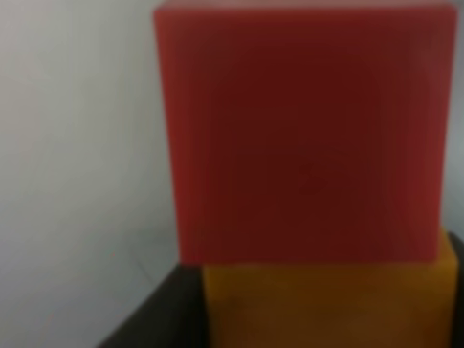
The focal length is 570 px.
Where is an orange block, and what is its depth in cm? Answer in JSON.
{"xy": [378, 305], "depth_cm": 10.1}
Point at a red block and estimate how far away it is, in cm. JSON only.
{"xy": [308, 73], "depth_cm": 7.9}
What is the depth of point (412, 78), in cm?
8.0
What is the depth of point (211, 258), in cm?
9.1
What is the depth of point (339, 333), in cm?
10.2
